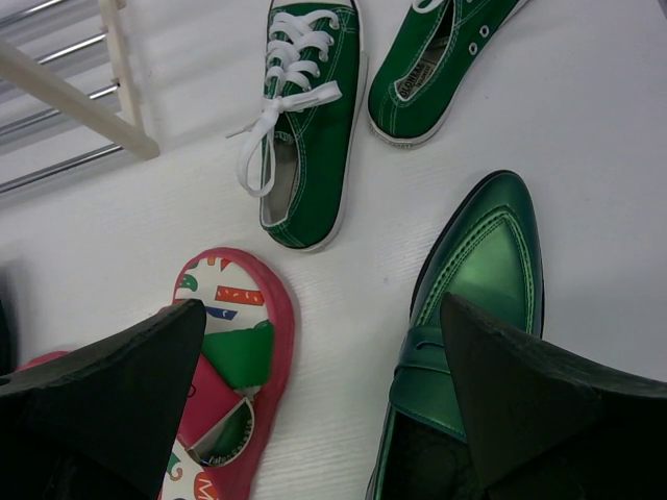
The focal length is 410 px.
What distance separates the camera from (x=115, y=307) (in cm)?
38.2

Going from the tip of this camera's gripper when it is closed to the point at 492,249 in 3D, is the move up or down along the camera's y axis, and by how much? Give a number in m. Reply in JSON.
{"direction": "up", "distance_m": 0.022}

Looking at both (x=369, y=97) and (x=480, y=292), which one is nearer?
(x=480, y=292)

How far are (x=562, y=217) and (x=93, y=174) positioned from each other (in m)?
0.43

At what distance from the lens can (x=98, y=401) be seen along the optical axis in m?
0.08

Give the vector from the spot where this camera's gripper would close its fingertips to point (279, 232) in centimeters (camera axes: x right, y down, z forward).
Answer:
(-3.4, -3.4, 14.4)

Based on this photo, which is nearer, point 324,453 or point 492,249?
point 492,249

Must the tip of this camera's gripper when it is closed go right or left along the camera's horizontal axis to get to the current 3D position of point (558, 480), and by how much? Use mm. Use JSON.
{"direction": "right", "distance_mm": 45}

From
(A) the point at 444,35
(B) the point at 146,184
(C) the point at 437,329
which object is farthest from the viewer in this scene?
(B) the point at 146,184

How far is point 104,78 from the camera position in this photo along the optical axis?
0.41 m

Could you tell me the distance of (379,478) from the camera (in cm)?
24.7

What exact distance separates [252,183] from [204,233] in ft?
0.24

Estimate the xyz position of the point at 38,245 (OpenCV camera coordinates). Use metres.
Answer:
(-0.295, -0.008, 0.403)

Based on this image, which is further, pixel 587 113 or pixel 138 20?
pixel 138 20

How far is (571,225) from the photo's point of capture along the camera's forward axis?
0.33 m

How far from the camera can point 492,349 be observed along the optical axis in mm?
100

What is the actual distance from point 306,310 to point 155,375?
0.25 m

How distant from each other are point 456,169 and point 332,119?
0.11 m

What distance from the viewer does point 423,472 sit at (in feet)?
0.98

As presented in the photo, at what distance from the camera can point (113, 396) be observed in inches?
3.49

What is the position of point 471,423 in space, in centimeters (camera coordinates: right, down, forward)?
(3.9, 4.8, 11.6)

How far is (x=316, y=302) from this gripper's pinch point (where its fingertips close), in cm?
20.6

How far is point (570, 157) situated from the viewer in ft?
1.11

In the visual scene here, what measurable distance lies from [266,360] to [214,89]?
0.26 meters

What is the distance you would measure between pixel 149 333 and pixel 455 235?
241 mm

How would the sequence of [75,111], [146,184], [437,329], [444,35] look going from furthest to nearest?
1. [146,184]
2. [444,35]
3. [75,111]
4. [437,329]

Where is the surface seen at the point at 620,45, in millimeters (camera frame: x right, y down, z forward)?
(240, -175, 343)
